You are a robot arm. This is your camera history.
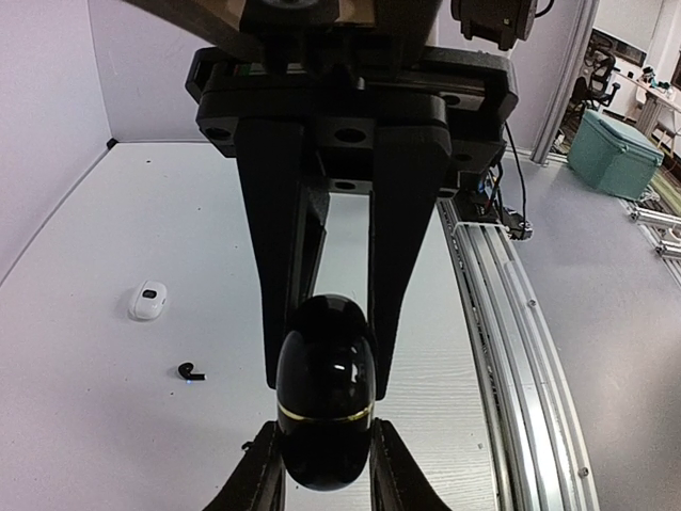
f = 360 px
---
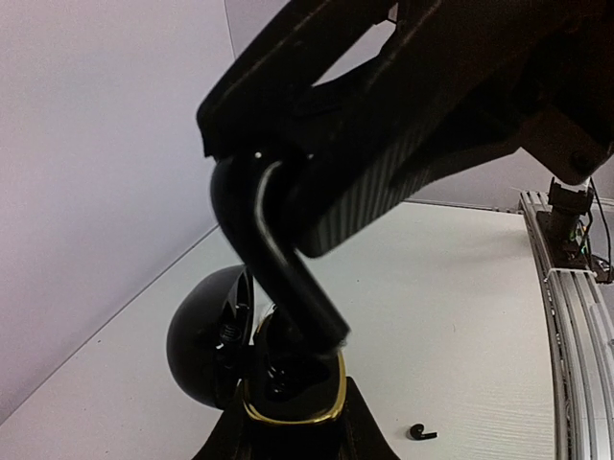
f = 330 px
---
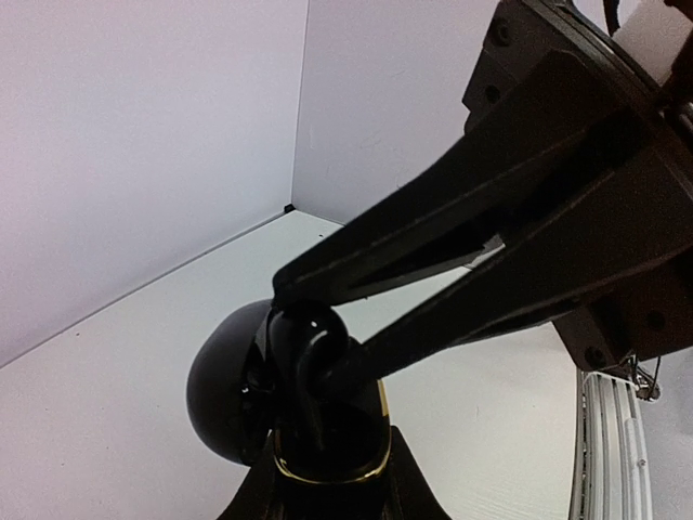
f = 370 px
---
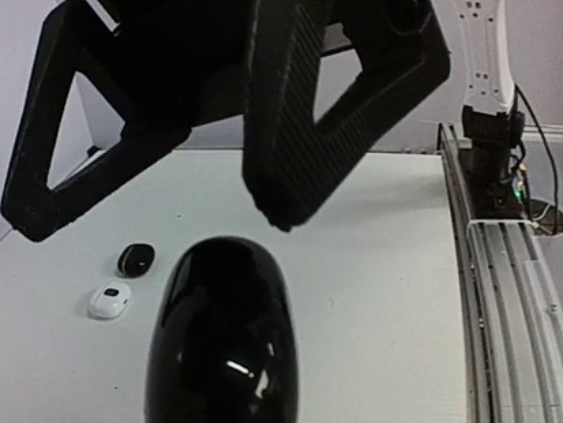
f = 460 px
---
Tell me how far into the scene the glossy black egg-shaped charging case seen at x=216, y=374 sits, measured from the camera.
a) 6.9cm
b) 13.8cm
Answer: a
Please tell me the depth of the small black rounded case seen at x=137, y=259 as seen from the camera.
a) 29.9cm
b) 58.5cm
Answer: b
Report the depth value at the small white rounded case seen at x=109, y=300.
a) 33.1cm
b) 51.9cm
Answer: b
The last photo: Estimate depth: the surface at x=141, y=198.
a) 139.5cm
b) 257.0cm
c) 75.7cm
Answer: c
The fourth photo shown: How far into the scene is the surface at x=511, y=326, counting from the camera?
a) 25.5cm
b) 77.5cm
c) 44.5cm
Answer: c
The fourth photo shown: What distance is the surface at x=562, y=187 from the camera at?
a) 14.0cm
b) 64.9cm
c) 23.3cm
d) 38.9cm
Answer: b
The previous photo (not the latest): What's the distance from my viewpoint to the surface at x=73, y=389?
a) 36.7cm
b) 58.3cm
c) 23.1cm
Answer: a
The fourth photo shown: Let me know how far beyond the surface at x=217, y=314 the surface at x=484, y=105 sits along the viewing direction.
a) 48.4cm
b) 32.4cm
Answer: a
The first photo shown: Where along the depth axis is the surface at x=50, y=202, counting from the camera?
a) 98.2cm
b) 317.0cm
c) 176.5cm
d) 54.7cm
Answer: d
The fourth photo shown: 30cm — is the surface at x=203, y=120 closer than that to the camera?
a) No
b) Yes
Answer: b
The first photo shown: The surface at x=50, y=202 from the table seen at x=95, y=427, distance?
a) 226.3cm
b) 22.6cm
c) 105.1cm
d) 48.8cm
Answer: d
